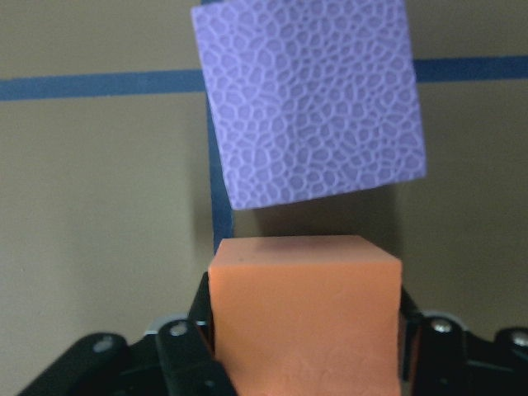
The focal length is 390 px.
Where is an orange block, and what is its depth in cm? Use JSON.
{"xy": [305, 305], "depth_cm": 12.6}
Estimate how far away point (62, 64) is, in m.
0.17
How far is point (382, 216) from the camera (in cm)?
17.9
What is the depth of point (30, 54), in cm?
17.4
